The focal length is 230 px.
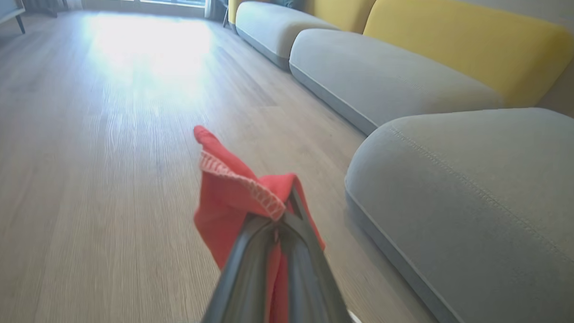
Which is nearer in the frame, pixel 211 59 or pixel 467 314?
pixel 467 314

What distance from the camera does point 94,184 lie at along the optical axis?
2.260ft

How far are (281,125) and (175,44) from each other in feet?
4.700

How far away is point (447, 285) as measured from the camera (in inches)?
18.12

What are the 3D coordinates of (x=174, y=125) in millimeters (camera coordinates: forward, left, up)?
(1002, 495, 160)

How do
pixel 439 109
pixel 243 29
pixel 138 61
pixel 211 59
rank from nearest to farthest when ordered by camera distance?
pixel 439 109
pixel 138 61
pixel 211 59
pixel 243 29

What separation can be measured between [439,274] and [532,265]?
16.1cm

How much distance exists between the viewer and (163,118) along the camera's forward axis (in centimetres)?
102.8

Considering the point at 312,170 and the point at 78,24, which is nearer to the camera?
the point at 312,170

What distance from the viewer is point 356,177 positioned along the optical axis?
64.6 cm

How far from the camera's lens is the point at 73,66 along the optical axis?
1.284m

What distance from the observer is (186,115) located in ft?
3.544

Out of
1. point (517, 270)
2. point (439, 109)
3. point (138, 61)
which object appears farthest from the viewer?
point (138, 61)

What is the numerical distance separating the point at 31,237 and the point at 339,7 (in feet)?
7.397

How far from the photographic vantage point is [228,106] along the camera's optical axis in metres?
1.217

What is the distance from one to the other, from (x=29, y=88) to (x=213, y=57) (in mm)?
1117

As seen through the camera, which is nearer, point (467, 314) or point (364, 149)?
point (467, 314)

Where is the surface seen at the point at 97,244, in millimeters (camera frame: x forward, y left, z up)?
(557, 472, -207)

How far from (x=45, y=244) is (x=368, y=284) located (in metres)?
0.809

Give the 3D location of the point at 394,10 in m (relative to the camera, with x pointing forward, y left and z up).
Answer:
(1.505, -0.713, 1.011)

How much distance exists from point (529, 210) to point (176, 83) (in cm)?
152.2

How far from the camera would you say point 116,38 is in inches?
70.52

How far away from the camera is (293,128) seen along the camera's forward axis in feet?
3.763
